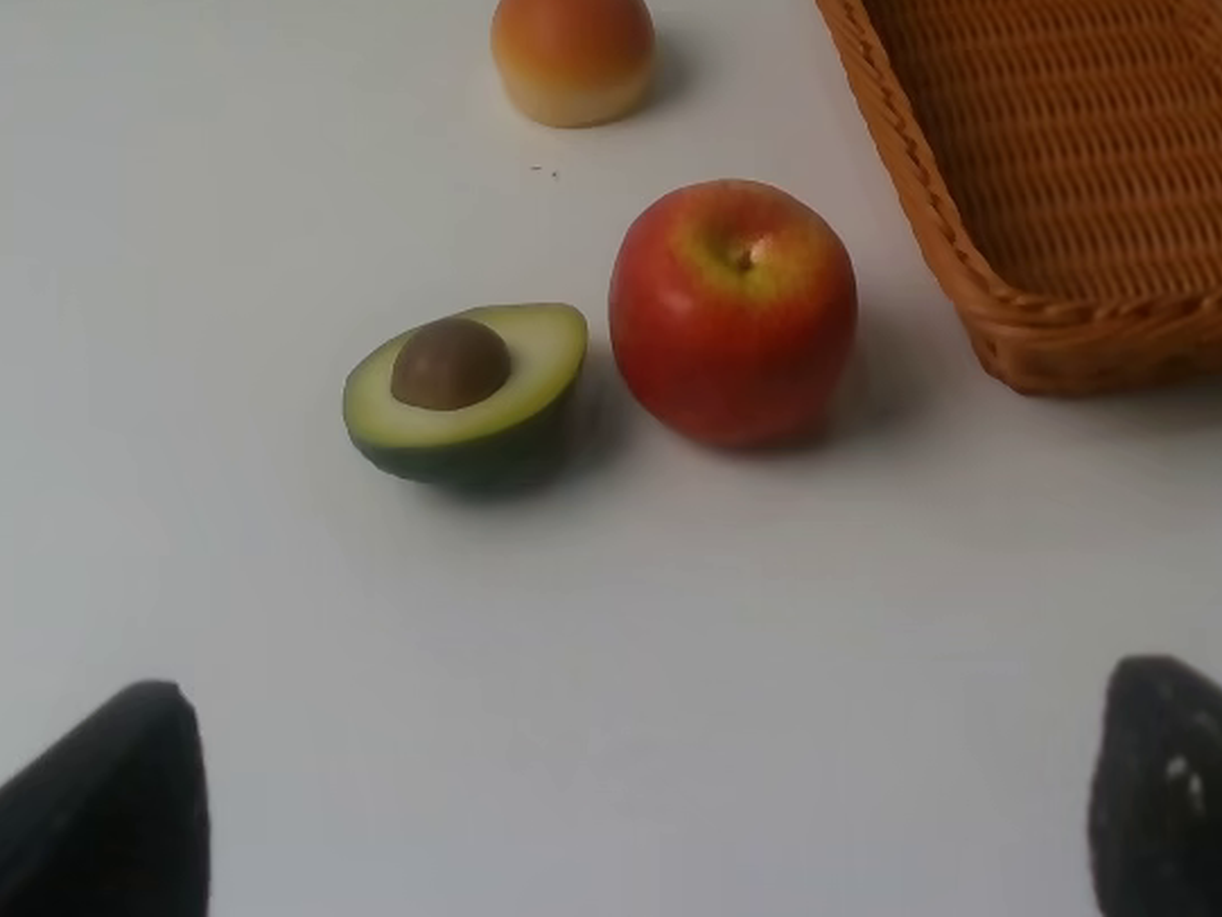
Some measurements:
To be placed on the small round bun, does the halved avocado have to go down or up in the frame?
Up

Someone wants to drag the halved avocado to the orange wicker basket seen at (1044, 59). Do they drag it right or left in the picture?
Right

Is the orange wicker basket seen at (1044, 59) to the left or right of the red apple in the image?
Right

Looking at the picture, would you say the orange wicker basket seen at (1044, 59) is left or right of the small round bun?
Right

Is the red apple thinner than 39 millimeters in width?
No

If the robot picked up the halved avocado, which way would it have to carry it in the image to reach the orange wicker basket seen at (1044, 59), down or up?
Up

